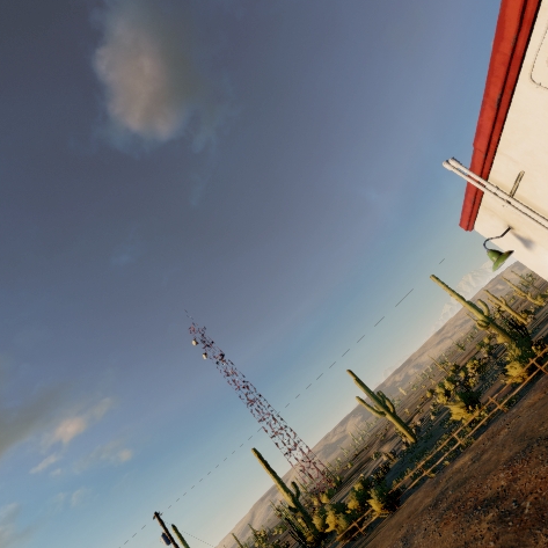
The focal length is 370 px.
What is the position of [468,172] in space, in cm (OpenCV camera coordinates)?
(280, -142, 530)

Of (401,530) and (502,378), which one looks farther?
(502,378)

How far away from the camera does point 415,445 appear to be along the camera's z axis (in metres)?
31.7

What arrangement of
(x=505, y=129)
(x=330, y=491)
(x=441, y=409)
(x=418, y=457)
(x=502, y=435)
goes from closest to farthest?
1. (x=505, y=129)
2. (x=502, y=435)
3. (x=418, y=457)
4. (x=441, y=409)
5. (x=330, y=491)

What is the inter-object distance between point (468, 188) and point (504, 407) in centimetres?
1645

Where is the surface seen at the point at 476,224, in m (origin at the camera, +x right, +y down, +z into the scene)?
(3.85, -0.90, 6.89)

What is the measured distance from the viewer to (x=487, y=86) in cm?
372

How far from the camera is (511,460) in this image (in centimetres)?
1040

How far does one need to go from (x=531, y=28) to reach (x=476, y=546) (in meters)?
10.1

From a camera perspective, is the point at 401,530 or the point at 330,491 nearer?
the point at 401,530

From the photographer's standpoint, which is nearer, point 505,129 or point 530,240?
point 505,129

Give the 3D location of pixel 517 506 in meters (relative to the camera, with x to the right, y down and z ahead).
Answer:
(5.80, 5.54, 8.05)

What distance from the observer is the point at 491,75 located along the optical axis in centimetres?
357

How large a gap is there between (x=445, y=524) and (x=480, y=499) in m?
1.48

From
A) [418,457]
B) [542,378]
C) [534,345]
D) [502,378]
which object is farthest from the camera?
[418,457]

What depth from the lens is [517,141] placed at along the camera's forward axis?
13.6 feet

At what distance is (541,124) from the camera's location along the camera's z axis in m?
3.67

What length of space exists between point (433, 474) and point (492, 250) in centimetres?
1624

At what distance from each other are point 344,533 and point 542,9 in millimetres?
23885

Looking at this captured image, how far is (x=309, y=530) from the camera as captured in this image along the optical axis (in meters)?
29.1

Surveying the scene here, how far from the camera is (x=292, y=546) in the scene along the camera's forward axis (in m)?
48.1

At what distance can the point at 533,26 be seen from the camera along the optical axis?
2.93 meters

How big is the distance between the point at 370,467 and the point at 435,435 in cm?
3863
